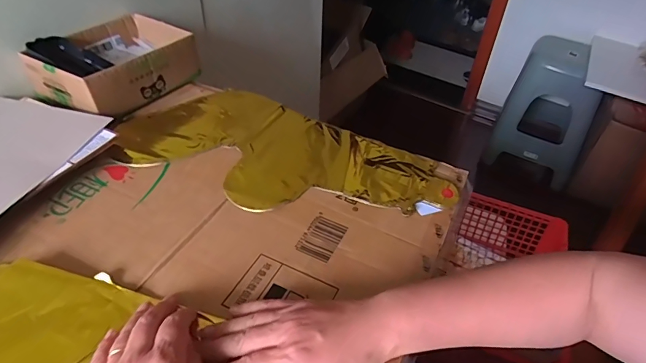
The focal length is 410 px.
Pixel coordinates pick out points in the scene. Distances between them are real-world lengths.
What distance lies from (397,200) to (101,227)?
1.074 feet

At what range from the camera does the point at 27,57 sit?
1.893 feet

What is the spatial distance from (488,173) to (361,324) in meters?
1.76

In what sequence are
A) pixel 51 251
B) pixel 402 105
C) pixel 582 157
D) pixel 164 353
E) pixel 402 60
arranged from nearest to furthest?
pixel 164 353 → pixel 51 251 → pixel 582 157 → pixel 402 105 → pixel 402 60

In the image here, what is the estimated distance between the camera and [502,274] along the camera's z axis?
1.106ft

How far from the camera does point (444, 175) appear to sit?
53.9 centimetres

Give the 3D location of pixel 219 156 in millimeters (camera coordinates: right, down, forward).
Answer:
(-128, -32, 539)

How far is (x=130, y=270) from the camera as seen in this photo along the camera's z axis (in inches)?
16.45

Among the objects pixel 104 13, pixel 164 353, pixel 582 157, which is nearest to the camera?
pixel 164 353

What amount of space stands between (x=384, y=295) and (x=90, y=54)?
0.54 m

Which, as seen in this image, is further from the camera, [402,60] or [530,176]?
[402,60]

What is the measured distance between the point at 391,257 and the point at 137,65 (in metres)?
0.43

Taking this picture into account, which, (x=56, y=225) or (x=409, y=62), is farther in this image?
(x=409, y=62)

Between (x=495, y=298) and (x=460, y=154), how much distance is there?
6.573 ft

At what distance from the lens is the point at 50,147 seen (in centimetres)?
50.9

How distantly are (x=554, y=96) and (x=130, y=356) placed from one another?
6.862 ft

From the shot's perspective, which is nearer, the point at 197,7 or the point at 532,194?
the point at 197,7

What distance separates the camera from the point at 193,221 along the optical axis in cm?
46.0

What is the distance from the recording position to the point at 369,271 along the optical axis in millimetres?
426

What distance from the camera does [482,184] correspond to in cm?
190.0

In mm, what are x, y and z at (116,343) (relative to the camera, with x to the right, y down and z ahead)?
(-157, 125, 339)

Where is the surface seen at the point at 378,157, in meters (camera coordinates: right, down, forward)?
(0.078, -0.032, 0.547)

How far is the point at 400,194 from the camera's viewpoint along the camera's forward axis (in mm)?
507
